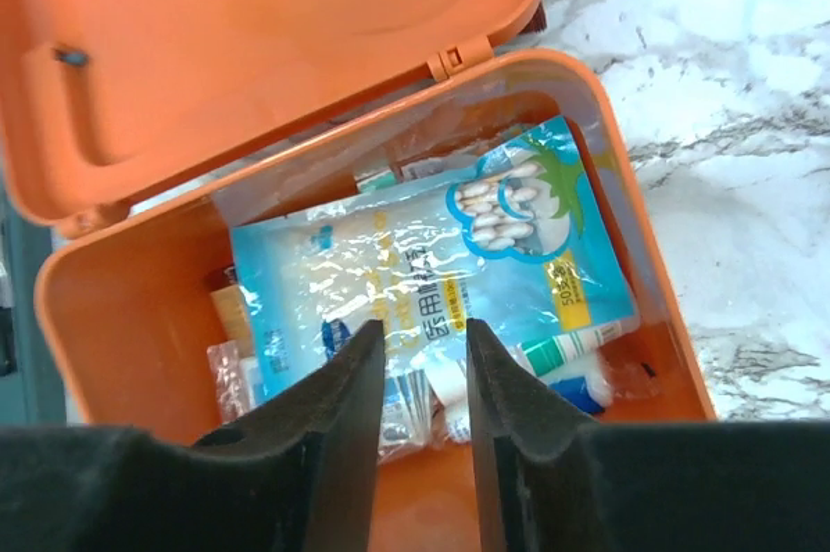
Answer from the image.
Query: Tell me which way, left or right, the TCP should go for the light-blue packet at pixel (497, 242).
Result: Right.
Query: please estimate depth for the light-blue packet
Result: 23.9cm.
